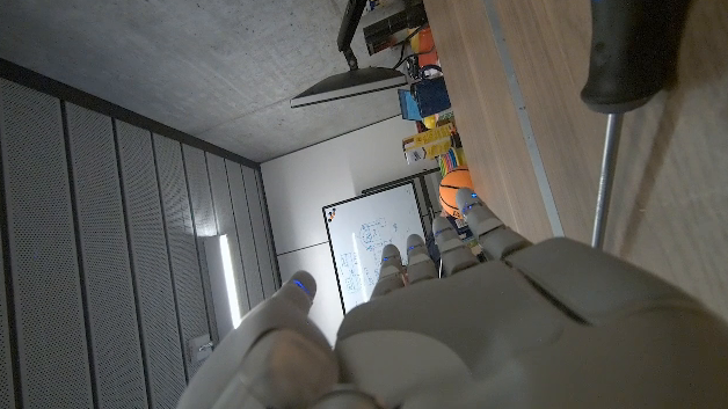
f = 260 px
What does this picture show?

A grey robotic hand reaches out beside a wooden surface holding a screwdriver-like tool and an orange ball, in a room with a whiteboard.

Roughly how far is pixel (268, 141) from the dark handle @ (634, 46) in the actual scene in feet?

8 feet.

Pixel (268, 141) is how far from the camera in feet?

7 feet.

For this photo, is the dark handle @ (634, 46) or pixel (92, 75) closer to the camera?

The dark handle @ (634, 46).

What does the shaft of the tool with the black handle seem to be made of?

The shaft seems to be made of shiny metal.

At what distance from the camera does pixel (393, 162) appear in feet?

8 feet.

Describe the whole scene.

The view is tilted on its side, with a grey robotic hand in the foreground next to a wood-look tabletop. A tool with a black handle lies on the table, and farther along are an orange ball with black lines, a monitor and an assortment of colourful items. Behind them is a whiteboard with writing on it, along with grey panels and a bright strip light.

